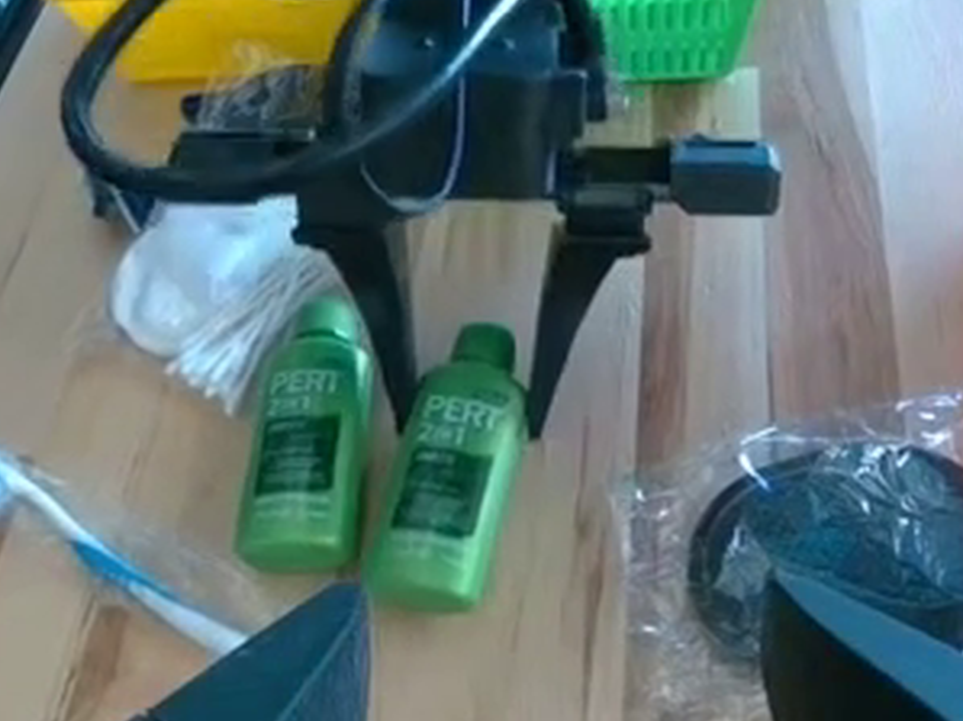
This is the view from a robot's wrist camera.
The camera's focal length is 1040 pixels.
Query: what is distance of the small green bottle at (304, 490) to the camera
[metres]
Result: 0.332 m or so.
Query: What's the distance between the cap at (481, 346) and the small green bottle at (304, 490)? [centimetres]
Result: I get 7.8 cm.
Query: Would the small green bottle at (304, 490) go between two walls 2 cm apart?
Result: no
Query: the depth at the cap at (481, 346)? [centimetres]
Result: Roughly 35.7 cm from the viewpoint.
